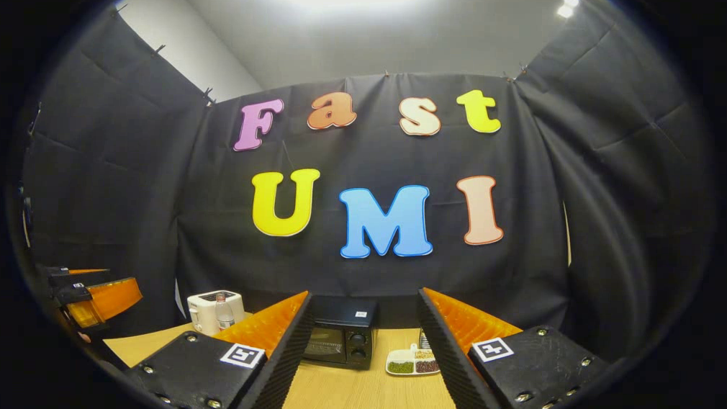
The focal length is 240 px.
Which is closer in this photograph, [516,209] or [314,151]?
[516,209]

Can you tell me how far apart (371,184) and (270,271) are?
1.922 feet

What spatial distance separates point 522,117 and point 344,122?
0.990 metres

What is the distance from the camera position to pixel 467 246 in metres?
0.810

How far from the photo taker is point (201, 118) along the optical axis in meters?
1.021

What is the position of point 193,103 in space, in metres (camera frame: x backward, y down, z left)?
(-1.018, -0.706, 1.059)

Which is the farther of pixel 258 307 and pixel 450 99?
pixel 450 99

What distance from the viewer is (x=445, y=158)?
0.946 meters

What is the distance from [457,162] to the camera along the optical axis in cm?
93.3

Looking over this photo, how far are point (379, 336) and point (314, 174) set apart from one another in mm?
791

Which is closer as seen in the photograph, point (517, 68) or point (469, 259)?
point (469, 259)

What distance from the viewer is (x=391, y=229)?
84.9 cm

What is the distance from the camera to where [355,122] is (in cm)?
107.8

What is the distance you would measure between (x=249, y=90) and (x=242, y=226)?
7.550ft

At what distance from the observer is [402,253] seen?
817 mm

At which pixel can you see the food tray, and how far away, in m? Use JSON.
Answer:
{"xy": [412, 361], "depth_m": 0.511}

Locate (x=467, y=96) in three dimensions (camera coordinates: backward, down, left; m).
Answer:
(-1.123, -0.713, -0.617)

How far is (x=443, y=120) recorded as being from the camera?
3.444 ft
